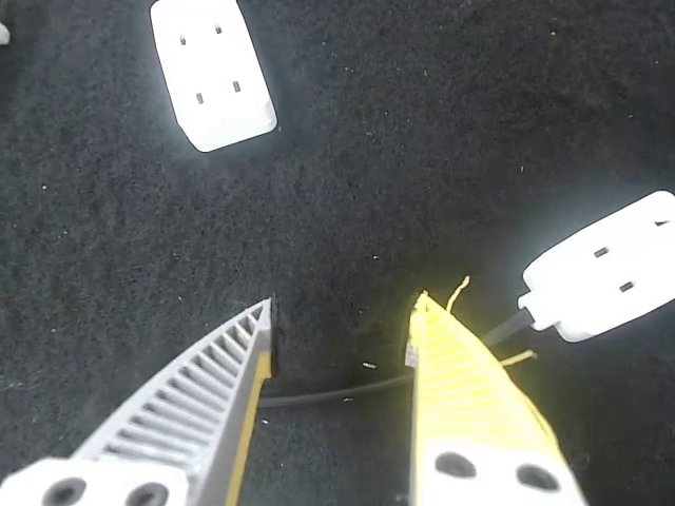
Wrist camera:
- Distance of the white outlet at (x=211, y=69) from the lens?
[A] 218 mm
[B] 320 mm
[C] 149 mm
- [C] 149 mm
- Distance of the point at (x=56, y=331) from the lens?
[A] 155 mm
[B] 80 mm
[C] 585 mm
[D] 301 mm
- [A] 155 mm
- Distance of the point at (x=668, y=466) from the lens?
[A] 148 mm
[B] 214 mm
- [A] 148 mm
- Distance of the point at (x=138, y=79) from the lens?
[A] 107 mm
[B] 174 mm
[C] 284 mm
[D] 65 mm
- [B] 174 mm
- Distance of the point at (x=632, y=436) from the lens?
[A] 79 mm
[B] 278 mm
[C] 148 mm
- [C] 148 mm
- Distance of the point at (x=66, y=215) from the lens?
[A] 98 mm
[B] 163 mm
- [B] 163 mm
